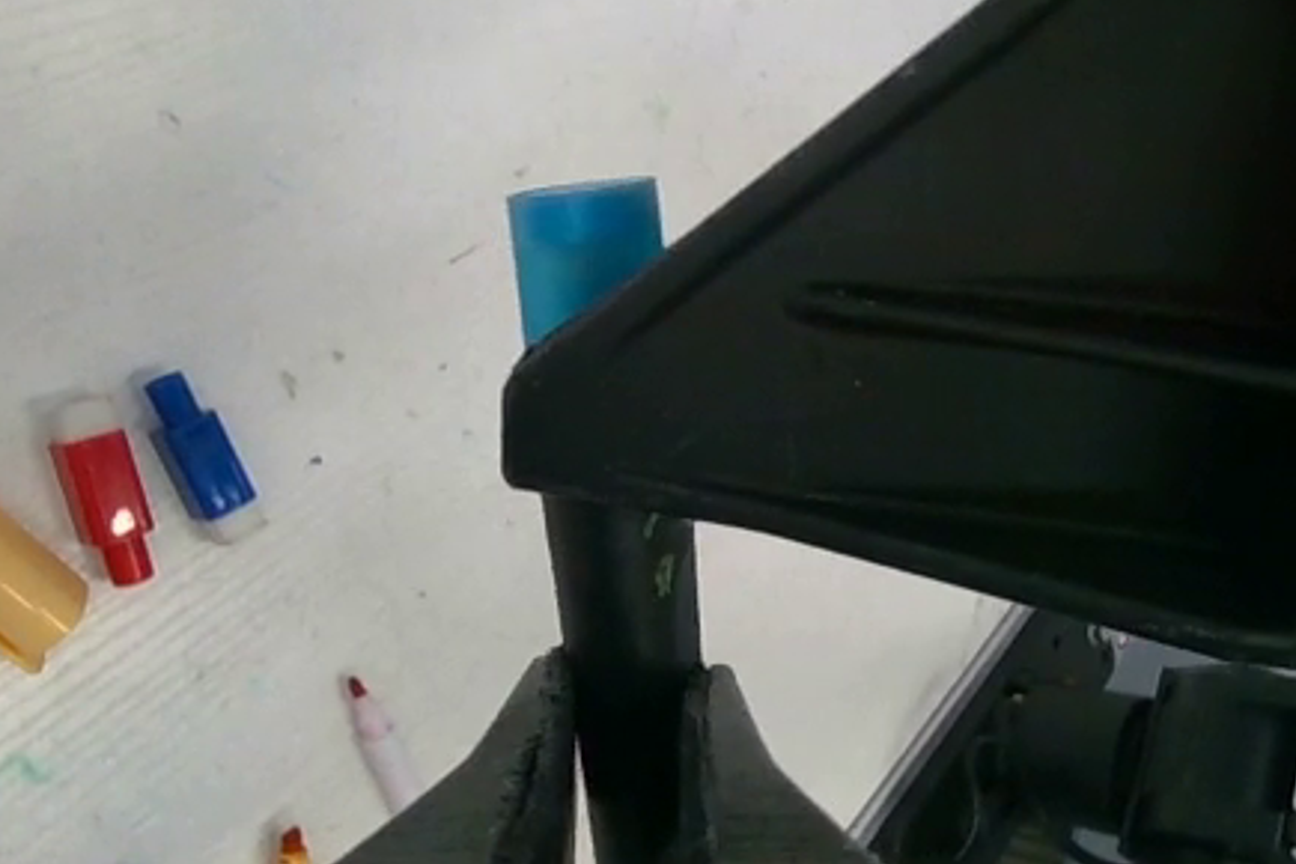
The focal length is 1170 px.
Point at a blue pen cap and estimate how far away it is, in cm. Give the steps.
Pixel: (195, 448)
Edge pixels: (159, 376), (238, 534)
Size in pixels = sqrt((238 - 159)**2 + (534 - 376)**2) = 177 px
True size ~ 4.2 cm
Depth = focal length * true size / size in pixels = 1170 * 4.2 / 177 = 27.8 cm
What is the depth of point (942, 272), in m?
0.102
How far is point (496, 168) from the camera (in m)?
0.326
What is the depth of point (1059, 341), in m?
0.099
